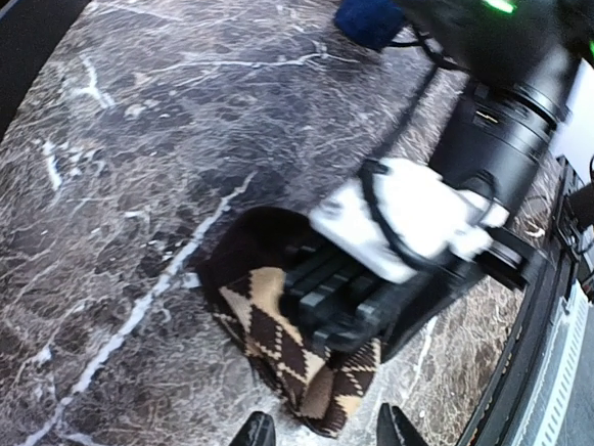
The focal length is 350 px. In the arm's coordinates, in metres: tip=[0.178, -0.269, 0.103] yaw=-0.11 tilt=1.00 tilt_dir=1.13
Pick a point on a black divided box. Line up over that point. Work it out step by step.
Black divided box: at (51, 18)
Going straight down, the gripper lands at: (242, 416)
Offset right in the image ≈ -0.192 m
Offset up in the image ≈ 0.231 m
Image right, in the arm's axes = (cos(yaw), sin(yaw)) = (cos(-0.11), sin(-0.11)) = (0.994, -0.110)
Image up, in the arm's axes = (-sin(yaw), cos(yaw)) = (0.110, 0.994)
Move = offset right × image right + offset up × image up = -0.192 × (0.994, -0.110) + 0.231 × (0.110, 0.994) = (-0.165, 0.251) m
Goal = tip + move = (0.178, -0.269) + (-0.165, 0.251) = (0.013, -0.018) m
Distance to move = √((-0.165)² + 0.251²) = 0.300 m
Lined up to begin with (within 0.02 m)? 0.300 ≥ 0.02, so no
